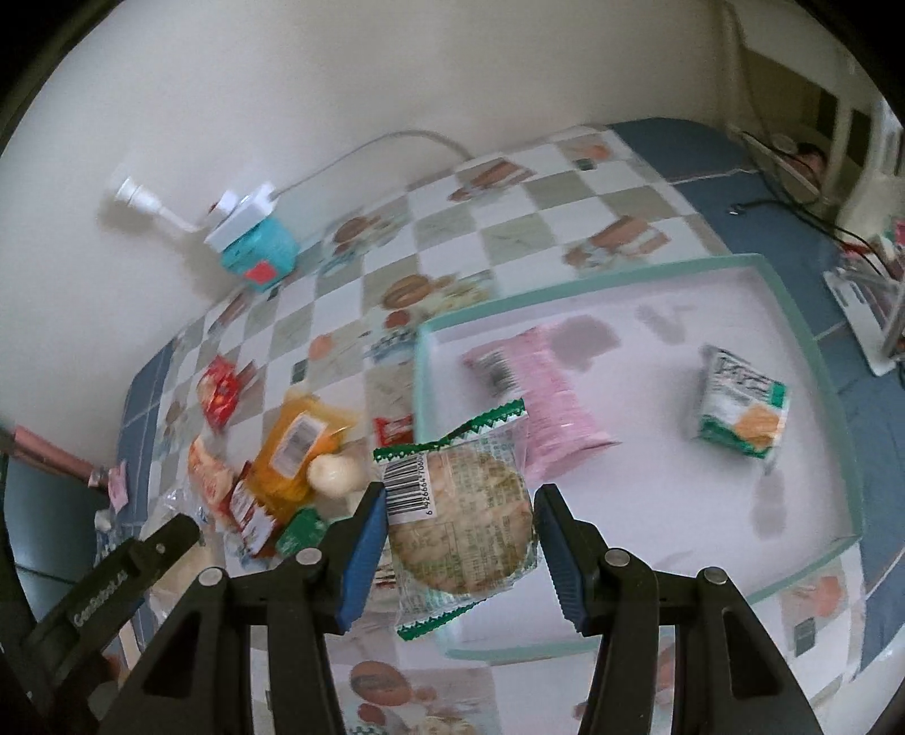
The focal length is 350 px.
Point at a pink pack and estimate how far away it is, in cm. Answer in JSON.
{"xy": [520, 366], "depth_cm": 20.8}
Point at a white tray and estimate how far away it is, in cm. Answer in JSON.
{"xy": [686, 504], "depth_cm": 17.4}
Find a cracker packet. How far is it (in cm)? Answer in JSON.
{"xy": [742, 411], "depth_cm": 15.7}
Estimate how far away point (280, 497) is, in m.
0.245
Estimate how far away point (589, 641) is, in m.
0.158
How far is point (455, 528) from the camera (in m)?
0.109
